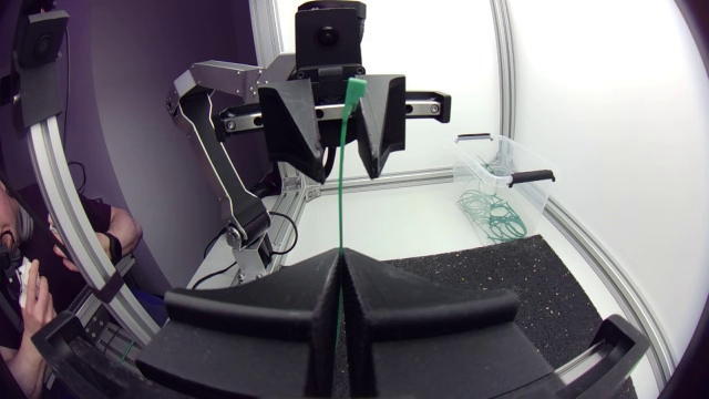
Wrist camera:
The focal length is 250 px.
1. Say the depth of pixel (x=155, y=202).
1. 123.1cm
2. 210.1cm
1
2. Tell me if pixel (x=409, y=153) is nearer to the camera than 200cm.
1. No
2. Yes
2
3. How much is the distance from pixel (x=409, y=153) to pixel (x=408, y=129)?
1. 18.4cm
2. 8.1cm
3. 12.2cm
2
